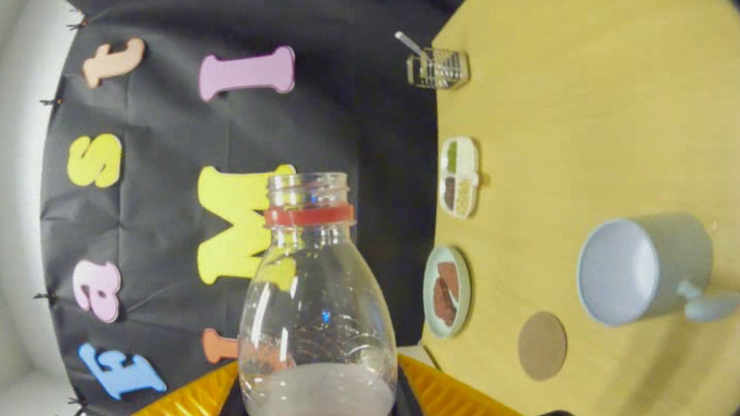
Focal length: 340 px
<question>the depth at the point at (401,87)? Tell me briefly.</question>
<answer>Approximately 847 millimeters.</answer>
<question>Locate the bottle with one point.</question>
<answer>(318,339)</answer>
